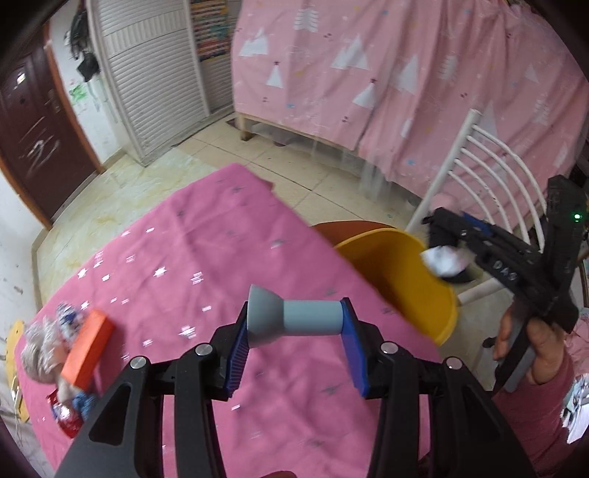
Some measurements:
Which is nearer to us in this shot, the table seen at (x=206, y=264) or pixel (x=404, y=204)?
The table seen at (x=206, y=264)
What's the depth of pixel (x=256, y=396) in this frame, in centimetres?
Around 15.4 centimetres
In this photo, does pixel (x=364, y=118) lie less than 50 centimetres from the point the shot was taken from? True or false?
False
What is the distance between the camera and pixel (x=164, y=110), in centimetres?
Around 132.6 centimetres
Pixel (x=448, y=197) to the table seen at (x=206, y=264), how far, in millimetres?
Around 261 millimetres
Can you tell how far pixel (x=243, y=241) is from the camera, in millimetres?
Around 233 millimetres
